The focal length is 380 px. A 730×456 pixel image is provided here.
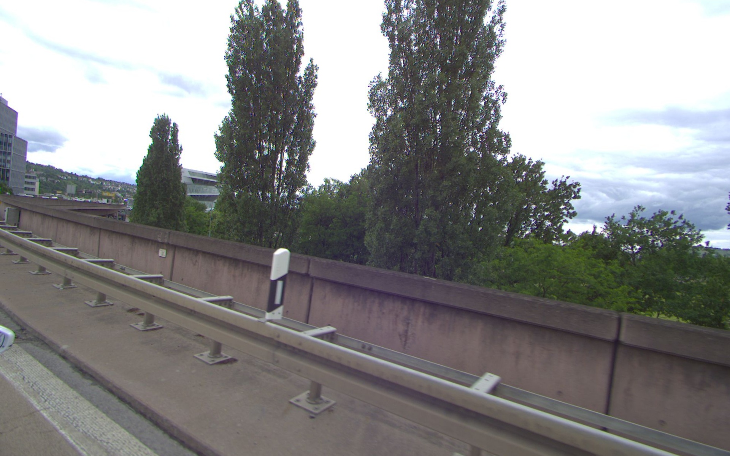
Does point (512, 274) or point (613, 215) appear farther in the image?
point (613, 215)

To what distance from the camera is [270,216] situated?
21.3 meters

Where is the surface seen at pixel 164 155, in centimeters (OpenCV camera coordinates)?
(-2827, -1109, 5234)

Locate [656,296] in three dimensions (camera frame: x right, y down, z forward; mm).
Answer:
(15120, 2955, 19596)

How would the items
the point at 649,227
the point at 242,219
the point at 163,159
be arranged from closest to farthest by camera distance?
1. the point at 242,219
2. the point at 649,227
3. the point at 163,159

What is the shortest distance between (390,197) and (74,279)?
1068 cm

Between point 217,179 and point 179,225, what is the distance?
3807 cm

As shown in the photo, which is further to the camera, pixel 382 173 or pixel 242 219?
pixel 242 219

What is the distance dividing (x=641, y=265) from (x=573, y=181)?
658 centimetres

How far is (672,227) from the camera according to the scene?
2241 centimetres

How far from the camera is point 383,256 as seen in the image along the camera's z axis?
15.2 m

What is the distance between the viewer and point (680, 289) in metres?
18.6

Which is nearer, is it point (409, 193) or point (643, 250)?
point (409, 193)

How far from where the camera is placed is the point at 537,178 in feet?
80.8

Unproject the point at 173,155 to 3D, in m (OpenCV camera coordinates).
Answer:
(-27.18, -11.27, 52.80)

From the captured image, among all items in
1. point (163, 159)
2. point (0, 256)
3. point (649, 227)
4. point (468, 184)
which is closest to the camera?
point (0, 256)

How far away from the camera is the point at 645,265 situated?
23762 mm

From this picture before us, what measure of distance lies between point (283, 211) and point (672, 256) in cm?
2244

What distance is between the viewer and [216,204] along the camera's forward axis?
2321 cm

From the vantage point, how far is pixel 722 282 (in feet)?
59.4

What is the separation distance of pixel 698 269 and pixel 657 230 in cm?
276

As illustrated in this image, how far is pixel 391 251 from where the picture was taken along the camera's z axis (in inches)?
555

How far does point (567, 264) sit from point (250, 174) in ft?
53.5
